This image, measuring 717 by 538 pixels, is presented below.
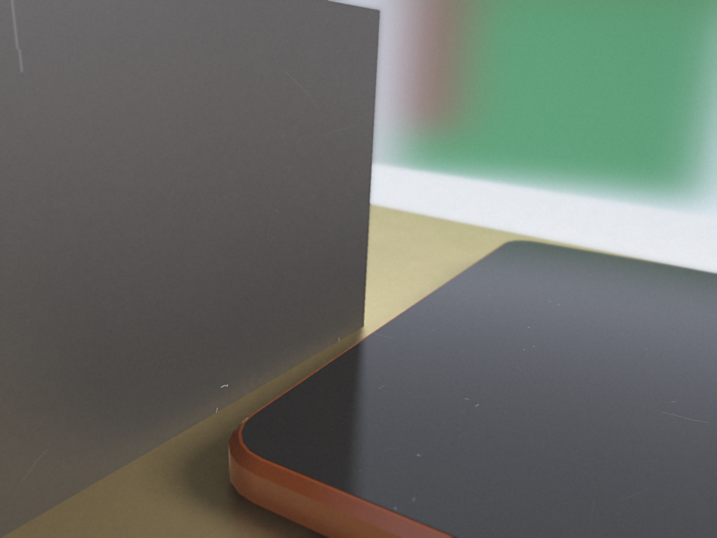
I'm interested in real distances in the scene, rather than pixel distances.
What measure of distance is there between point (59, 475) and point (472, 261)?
15.7cm

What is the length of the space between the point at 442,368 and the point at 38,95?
3.24 inches

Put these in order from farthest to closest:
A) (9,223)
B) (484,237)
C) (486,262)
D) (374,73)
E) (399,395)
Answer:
(484,237) > (486,262) > (374,73) > (399,395) > (9,223)

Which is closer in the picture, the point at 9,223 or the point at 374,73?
the point at 9,223

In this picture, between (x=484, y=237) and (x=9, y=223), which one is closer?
(x=9, y=223)

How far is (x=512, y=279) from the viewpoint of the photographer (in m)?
0.179

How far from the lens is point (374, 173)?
5.067 m

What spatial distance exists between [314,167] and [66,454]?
0.070m

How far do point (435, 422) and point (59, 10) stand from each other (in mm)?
80

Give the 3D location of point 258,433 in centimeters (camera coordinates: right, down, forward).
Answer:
(-1.6, 2.6, 9.9)

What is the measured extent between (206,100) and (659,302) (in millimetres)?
126

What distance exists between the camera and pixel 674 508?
87 millimetres

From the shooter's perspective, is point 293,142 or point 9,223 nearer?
point 9,223

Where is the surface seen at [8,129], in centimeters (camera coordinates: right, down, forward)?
(-4.2, -1.7, 7.7)

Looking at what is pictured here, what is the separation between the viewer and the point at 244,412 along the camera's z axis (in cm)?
12.1

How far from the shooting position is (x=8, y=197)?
7.8 cm

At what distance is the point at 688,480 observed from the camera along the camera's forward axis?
0.093 metres

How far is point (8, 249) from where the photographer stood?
80mm

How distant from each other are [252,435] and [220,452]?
1.3 centimetres

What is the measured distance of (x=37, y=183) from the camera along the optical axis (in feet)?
0.266

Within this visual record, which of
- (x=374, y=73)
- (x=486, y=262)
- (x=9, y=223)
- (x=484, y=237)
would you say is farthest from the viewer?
(x=484, y=237)

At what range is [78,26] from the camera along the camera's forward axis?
82mm

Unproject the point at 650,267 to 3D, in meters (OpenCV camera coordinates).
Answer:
(0.090, -0.001, 0.196)
